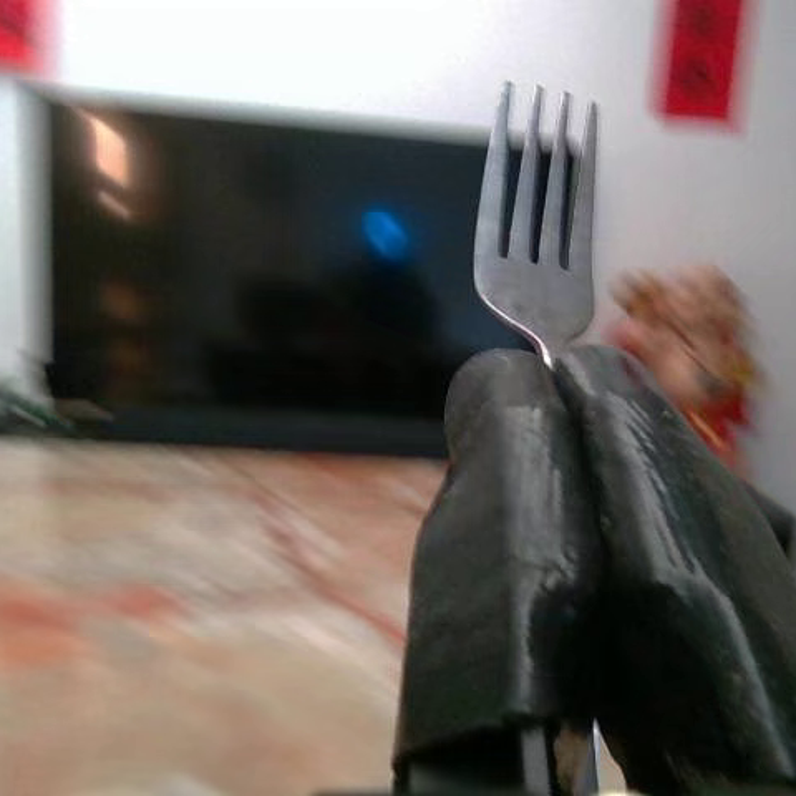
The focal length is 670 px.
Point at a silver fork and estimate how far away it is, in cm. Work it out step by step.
Position in the image: (543, 299)
Endpoints: (477, 223), (591, 225)
Apparent size = sqrt((591 - 477)^2 + (225 - 223)^2) = 114 px
Actual size ≈ 2.1 cm
Distance = focal length * actual size / apparent size = 670 * 2.1 / 114 = 12.3 cm
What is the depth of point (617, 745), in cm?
6.7
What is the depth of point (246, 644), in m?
0.43
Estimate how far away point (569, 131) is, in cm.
12.8
